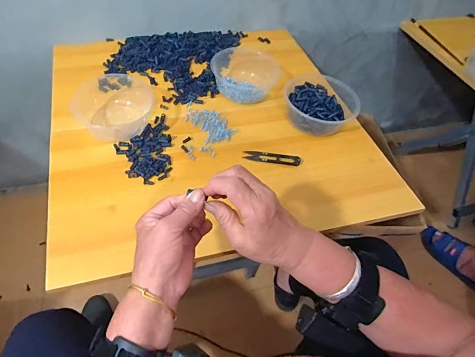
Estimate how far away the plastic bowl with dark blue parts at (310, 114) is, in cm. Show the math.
Edge pixels: (287, 104), (360, 104)
True size: about 14.6 cm
Size in the image = 360 - 287 = 73 px
Focal length: about 330 px
Depth = focal length * true size / size in the image = 330 * 14.6 / 73 = 66.0 cm
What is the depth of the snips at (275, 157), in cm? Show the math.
Edge pixels: (244, 155), (301, 162)
True size: about 10.3 cm
Size in the image = sqrt((301 - 244)^2 + (162 - 155)^2) = 57 px
Depth = focal length * true size / size in the image = 330 * 10.3 / 57 = 59.6 cm
